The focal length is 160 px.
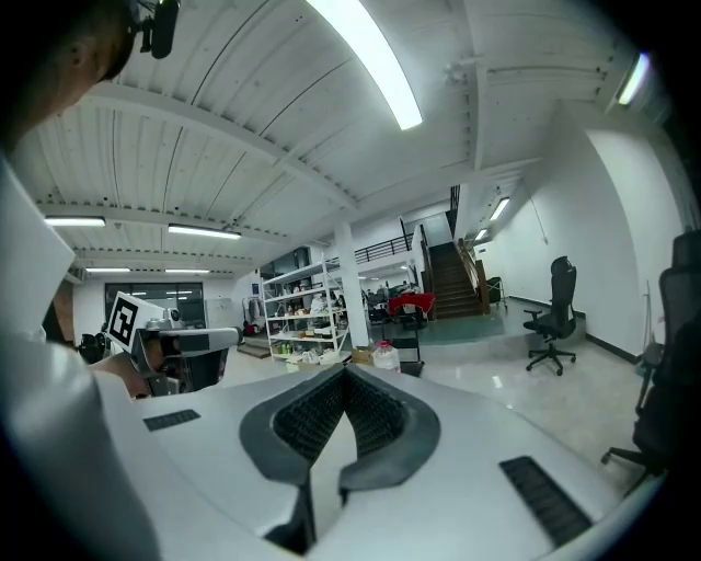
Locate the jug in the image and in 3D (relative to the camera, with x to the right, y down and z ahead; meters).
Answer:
[386,357], at (0.389, 0.753, 1.575)

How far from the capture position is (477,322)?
2.776 metres

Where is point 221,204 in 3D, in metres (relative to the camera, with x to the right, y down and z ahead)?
(-1.929, -1.215, 2.038)

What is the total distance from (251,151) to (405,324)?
4.103 metres

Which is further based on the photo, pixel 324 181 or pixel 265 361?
pixel 265 361

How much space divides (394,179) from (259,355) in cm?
483.6

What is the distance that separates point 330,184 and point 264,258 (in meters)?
3.273

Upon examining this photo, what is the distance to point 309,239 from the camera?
358.4 cm

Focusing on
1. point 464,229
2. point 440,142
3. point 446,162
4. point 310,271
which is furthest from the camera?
point 464,229

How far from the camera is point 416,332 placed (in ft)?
6.843

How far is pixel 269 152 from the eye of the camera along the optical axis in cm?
134.1

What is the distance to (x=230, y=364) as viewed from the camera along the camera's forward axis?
3.413 m

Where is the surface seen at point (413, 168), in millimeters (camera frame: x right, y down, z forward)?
(955, -1677, 2031)

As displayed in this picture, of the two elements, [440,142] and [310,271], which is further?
[310,271]

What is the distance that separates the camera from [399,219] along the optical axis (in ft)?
27.967

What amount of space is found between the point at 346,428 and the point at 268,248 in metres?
4.377

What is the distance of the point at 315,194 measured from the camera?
241.0 centimetres

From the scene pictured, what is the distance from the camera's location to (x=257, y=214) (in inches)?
102.02
